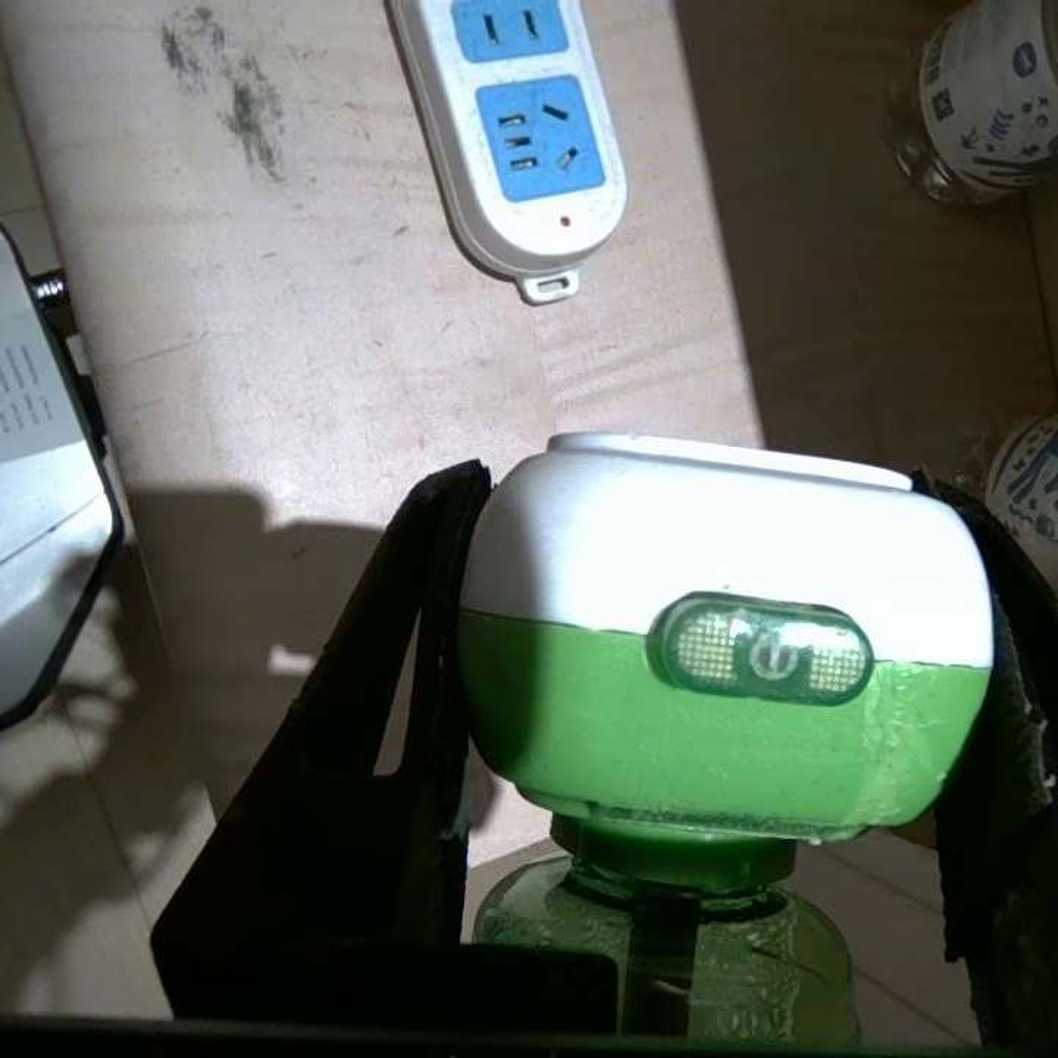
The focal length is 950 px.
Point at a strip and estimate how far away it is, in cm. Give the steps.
Location: (522, 131)
Edges: (432, 161), (608, 114)
Size in the image = sqrt((608 - 432)**2 + (161 - 114)**2) = 182 px
Real size ~ 5.6 cm
Distance from the camera = focal length * real size / size in the image = 950 * 5.6 / 182 = 29.2 cm
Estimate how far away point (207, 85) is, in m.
0.27
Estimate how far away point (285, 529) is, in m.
0.28
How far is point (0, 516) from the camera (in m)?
0.69
